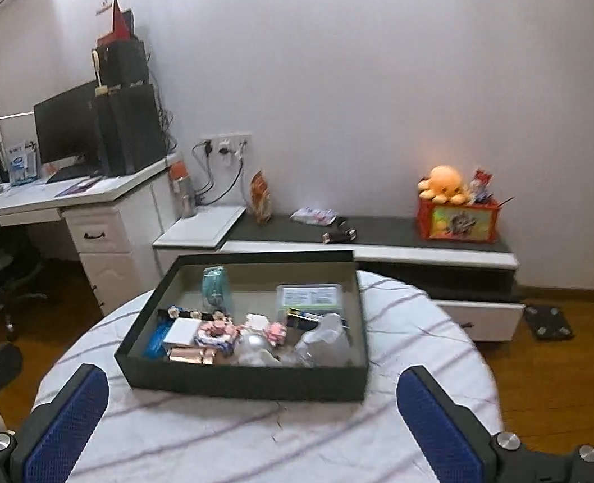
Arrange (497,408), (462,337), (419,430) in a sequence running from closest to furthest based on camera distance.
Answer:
(419,430)
(497,408)
(462,337)

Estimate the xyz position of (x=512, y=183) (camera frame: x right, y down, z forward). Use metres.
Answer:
(1.006, -0.282, 1.365)

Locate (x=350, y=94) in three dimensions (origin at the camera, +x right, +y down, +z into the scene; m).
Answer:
(0.237, -0.614, 1.351)

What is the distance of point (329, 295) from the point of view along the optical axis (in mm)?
458

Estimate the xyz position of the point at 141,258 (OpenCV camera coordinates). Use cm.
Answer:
(-62.5, 6.3, 130.1)

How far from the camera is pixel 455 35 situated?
1.149 metres

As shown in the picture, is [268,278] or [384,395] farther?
[268,278]

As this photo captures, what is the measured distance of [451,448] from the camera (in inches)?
2.89

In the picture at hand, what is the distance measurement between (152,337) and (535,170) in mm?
1657

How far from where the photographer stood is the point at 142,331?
0.403m

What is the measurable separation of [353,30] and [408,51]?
0.783 ft

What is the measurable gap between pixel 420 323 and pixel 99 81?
144.5 centimetres

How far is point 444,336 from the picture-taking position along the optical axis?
411mm

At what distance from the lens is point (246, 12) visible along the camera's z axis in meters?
1.245

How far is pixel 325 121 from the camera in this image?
4.663 ft

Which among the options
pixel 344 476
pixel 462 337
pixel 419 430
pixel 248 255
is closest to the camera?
pixel 419 430

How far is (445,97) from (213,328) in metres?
1.345

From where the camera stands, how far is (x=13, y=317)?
1587 mm

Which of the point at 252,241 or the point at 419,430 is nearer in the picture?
the point at 419,430

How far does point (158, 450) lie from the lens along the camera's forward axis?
278 mm

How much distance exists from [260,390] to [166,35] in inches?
62.85

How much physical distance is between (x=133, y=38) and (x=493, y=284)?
5.929 ft

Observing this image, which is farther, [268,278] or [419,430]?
[268,278]
